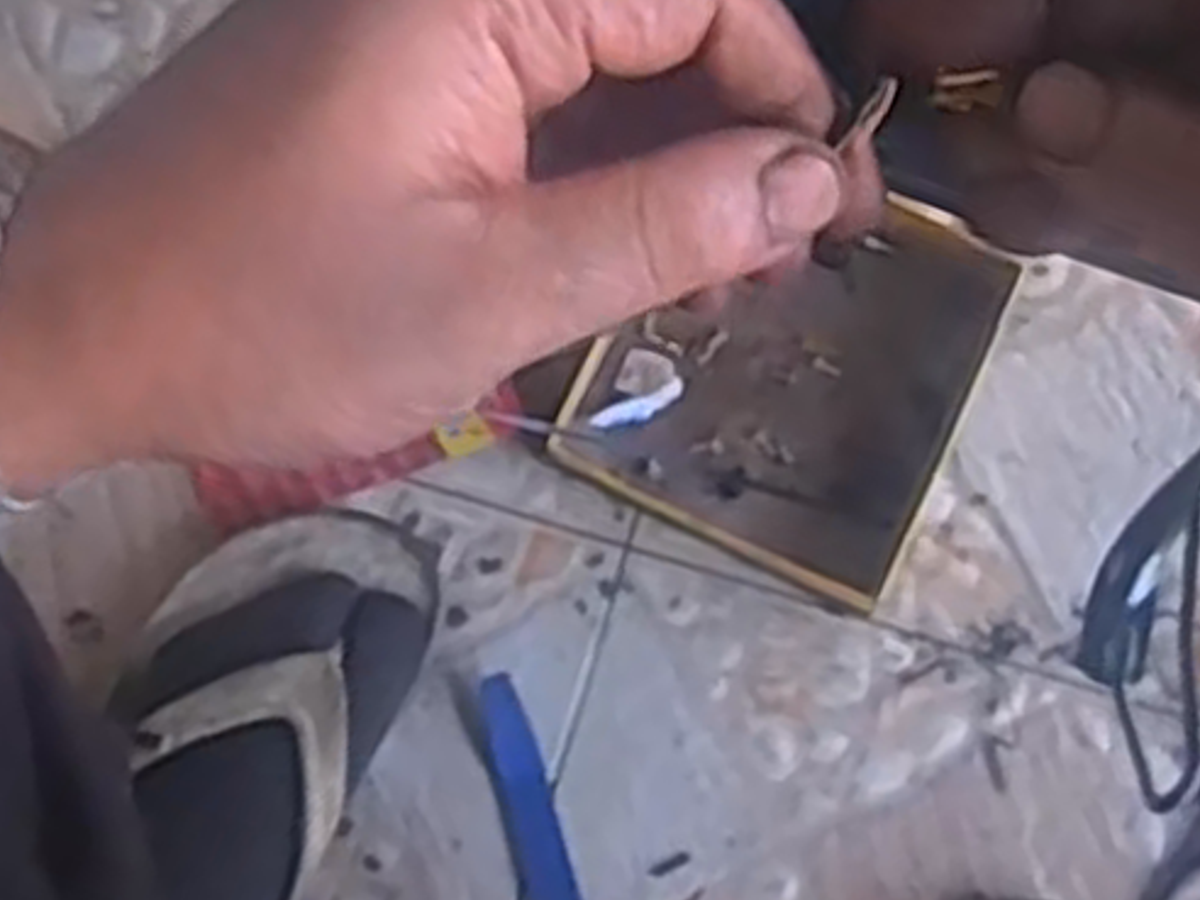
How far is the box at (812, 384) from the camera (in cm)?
79.0
